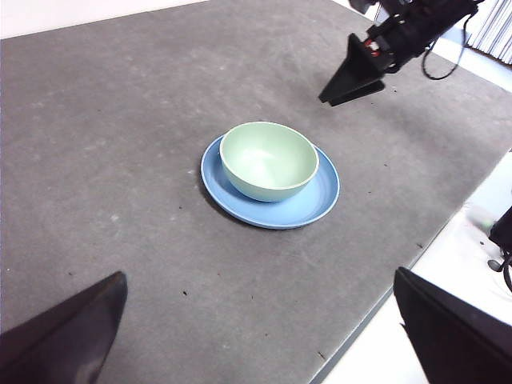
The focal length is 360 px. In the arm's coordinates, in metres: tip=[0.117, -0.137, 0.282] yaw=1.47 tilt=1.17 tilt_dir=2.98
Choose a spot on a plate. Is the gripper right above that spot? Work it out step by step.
Plate: at (313, 204)
Where the gripper would land: below the image
Gap right in the image ≈ 0.105 m
Gap up in the image ≈ 0.288 m
Image right, in the arm's axes = (cos(yaw), sin(yaw)) = (cos(1.47), sin(1.47)) = (0.101, 0.995)
Image up, in the arm's axes = (-sin(yaw), cos(yaw)) = (-0.995, 0.101)
Move = gap right × image right + gap up × image up = 0.105 × (0.101, 0.995) + 0.288 × (-0.995, 0.101) = (-0.276, 0.134) m
Goal = tip + move = (0.117, -0.137) + (-0.276, 0.134) = (-0.159, -0.003) m
Length of the move = √((-0.276)² + 0.134²) = 0.307 m
Lined up (within 0.02 m)? 0.307 ≥ 0.02, so no
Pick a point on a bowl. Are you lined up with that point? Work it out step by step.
Bowl: at (268, 158)
Where the gripper would land: below the image
Gap right in the image ≈ 0.042 m
Gap up in the image ≈ 0.373 m
Image right, in the arm's axes = (cos(yaw), sin(yaw)) = (cos(1.47), sin(1.47)) = (0.101, 0.995)
Image up, in the arm's axes = (-sin(yaw), cos(yaw)) = (-0.995, 0.101)
Move = gap right × image right + gap up × image up = 0.042 × (0.101, 0.995) + 0.373 × (-0.995, 0.101) = (-0.367, 0.079) m
Goal = tip + move = (0.117, -0.137) + (-0.367, 0.079) = (-0.250, -0.058) m
Length of the move = √((-0.367)² + 0.079²) = 0.375 m
Lined up (within 0.02 m)? 0.375 ≥ 0.02, so no
